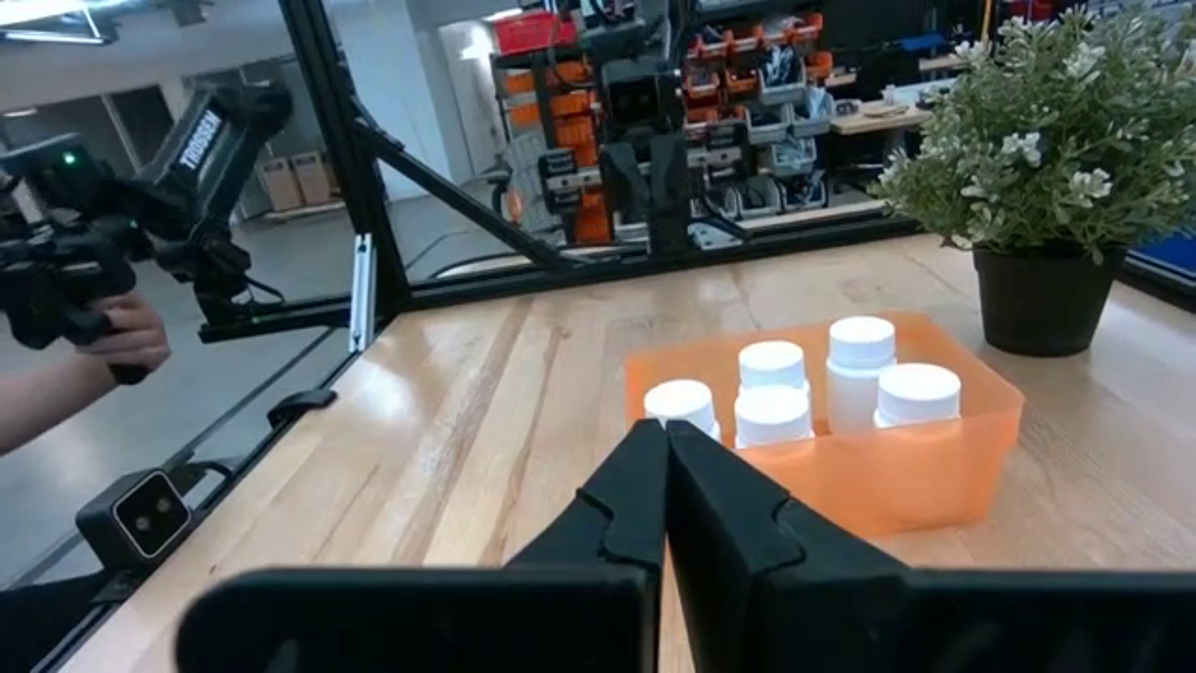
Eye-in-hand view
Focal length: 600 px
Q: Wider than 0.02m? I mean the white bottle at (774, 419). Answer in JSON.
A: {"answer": true}
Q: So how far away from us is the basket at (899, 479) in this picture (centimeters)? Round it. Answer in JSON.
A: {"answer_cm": 28}
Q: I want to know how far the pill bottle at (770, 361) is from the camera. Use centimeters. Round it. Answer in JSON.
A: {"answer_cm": 32}
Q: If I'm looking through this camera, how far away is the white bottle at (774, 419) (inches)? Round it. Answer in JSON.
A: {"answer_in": 11}
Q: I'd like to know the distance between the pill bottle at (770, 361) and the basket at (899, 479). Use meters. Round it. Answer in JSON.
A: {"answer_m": 0.08}
